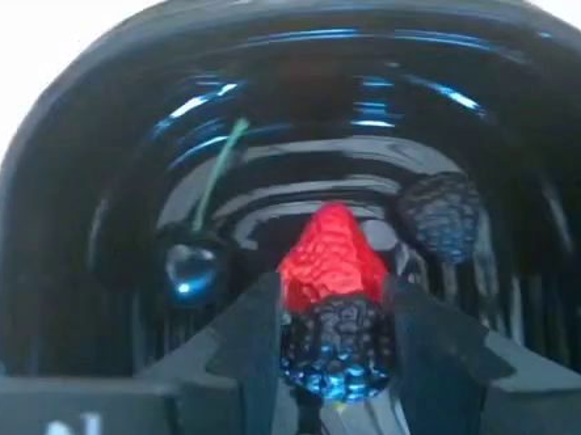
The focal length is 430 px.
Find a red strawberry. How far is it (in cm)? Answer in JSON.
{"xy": [332, 266], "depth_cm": 10.7}
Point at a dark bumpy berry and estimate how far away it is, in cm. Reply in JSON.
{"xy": [440, 205], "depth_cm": 12.2}
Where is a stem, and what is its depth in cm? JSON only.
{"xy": [241, 123], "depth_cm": 11.9}
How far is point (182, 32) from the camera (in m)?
0.090
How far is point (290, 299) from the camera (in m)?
0.106
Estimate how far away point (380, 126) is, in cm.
12.5
